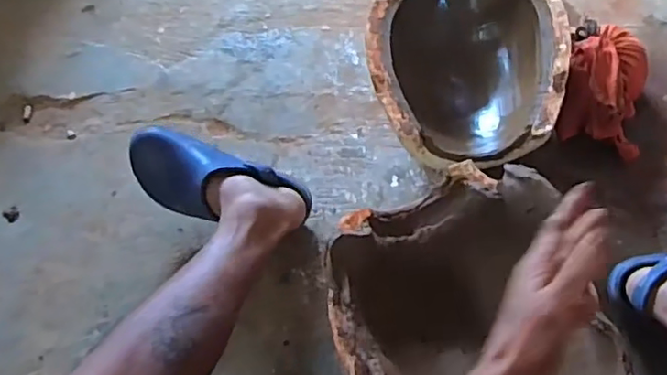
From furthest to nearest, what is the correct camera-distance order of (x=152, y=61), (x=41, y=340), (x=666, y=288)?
(x=152, y=61) > (x=41, y=340) > (x=666, y=288)

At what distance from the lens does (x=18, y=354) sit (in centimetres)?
83.4

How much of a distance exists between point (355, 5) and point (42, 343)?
755mm

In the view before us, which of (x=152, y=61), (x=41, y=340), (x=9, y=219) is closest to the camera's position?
(x=41, y=340)

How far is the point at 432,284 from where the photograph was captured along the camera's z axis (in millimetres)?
734

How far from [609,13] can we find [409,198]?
1.791ft

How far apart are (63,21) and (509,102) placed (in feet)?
2.71

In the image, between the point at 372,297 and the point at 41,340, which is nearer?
the point at 372,297

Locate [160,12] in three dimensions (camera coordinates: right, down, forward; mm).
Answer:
(-314, -326, 1150)

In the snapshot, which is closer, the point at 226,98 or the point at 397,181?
the point at 397,181

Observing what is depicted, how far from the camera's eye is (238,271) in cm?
69.4

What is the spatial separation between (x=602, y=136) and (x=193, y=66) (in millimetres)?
708

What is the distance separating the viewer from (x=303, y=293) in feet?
2.71

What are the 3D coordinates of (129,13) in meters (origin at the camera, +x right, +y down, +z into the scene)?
(-0.371, -0.325, 1.158)

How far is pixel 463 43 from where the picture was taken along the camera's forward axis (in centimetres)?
94.1

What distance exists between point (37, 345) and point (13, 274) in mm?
120

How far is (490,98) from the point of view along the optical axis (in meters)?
0.91

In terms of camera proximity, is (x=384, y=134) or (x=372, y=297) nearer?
(x=372, y=297)

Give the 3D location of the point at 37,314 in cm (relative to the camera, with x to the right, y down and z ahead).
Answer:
(-40.0, 17.6, 86.0)

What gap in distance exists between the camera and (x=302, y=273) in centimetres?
84.4

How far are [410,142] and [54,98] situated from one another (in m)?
0.64

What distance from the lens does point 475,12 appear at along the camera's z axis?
934 millimetres

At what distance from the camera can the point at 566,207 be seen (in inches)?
17.49
